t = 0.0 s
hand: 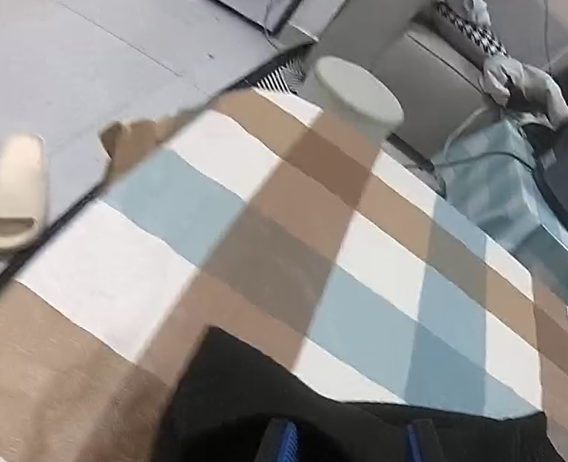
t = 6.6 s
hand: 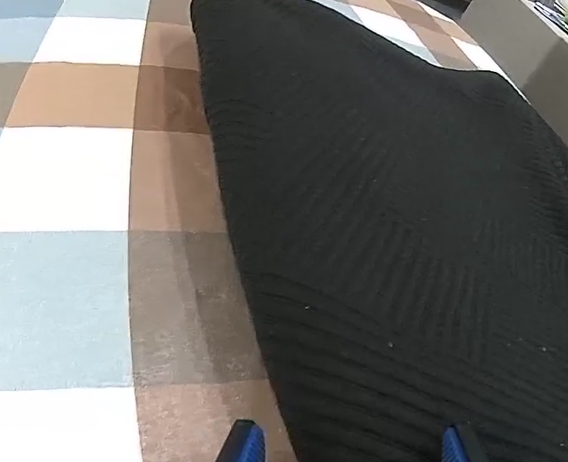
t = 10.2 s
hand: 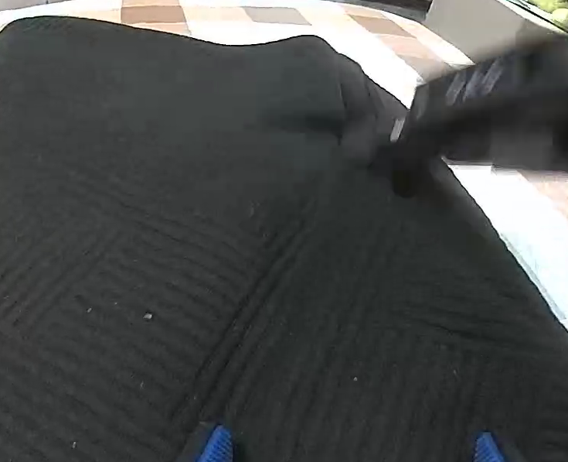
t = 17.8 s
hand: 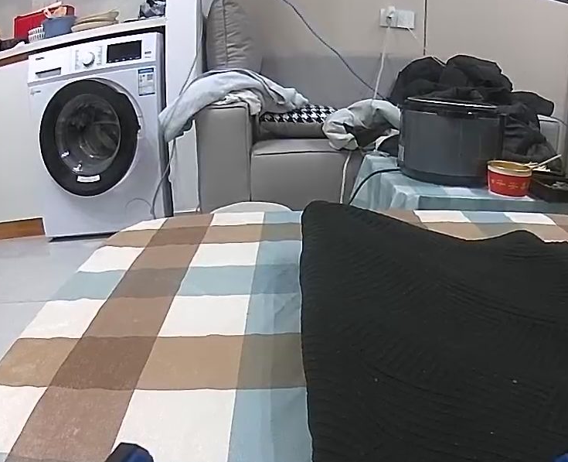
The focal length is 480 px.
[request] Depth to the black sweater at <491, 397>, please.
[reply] 0.255 meters.
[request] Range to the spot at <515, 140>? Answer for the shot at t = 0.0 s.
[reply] 1.354 meters.
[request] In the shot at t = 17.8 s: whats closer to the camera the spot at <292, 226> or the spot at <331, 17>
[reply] The spot at <292, 226>.
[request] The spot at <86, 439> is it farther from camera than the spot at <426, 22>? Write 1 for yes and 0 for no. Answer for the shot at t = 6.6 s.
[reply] 0
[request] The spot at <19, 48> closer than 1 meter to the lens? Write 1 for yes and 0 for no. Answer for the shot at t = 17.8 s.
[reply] 0
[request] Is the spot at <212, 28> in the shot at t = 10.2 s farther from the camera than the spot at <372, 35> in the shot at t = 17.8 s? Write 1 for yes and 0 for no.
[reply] 0
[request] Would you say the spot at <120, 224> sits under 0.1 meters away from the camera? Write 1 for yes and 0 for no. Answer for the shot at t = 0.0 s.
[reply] 0
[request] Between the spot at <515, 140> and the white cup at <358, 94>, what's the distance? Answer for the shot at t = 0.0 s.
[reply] 0.512 meters.
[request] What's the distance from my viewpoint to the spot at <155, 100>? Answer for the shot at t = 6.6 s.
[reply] 0.283 meters.
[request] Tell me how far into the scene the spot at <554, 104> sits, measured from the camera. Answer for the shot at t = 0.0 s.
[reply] 1.469 meters.
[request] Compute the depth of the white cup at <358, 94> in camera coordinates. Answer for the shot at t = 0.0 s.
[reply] 1.472 meters.
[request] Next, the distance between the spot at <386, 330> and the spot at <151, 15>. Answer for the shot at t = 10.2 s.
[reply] 0.523 meters.
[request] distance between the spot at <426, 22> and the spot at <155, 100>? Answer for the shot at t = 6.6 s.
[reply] 0.469 meters.
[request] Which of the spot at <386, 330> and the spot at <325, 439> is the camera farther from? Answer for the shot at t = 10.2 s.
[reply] The spot at <386, 330>.
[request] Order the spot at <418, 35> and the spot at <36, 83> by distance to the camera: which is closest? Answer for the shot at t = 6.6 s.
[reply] The spot at <36, 83>.
